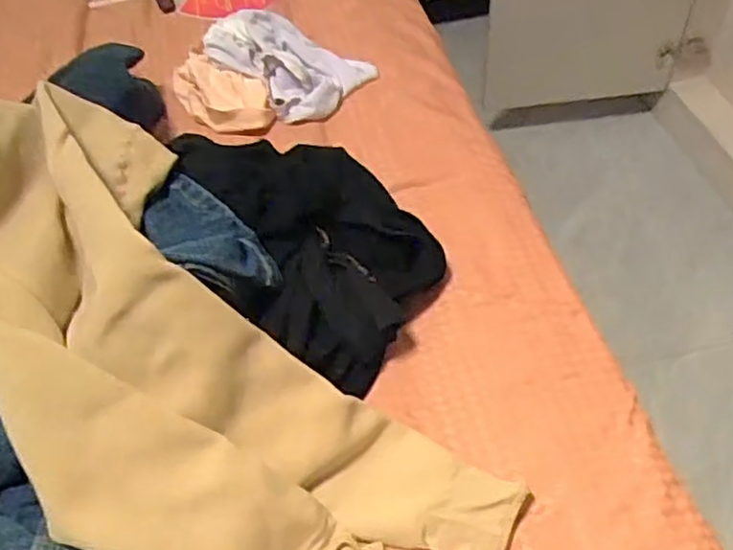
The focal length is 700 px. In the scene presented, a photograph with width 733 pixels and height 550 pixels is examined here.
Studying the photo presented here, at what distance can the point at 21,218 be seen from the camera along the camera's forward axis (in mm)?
617

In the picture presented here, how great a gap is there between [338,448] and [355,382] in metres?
0.079

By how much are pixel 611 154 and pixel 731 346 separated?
0.574 meters

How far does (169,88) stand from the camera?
1007 mm

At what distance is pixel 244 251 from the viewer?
0.643 meters

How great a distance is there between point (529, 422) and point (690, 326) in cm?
79.2

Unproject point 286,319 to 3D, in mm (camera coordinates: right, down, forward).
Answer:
(-72, 40, 636)

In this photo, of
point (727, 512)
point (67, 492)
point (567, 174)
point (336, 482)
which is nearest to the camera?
point (67, 492)

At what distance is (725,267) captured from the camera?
1362 mm

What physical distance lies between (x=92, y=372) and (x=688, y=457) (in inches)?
37.55

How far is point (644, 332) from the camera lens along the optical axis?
1.261m

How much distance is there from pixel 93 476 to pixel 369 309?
27.8 cm

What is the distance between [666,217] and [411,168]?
2.622 ft

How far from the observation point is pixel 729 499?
1.088 meters

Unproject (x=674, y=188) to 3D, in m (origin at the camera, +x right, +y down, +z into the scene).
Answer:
(0.658, -0.185, 1.504)

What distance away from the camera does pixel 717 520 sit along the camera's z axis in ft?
3.565

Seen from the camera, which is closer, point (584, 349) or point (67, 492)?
point (67, 492)

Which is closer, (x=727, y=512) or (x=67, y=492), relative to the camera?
(x=67, y=492)

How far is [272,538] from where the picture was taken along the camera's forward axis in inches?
20.67

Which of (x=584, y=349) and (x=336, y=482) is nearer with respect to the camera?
(x=336, y=482)

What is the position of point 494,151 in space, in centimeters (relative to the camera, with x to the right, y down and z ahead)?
(16.3, -15.6, 89.2)

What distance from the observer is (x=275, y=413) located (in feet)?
1.890

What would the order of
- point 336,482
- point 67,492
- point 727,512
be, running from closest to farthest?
1. point 67,492
2. point 336,482
3. point 727,512
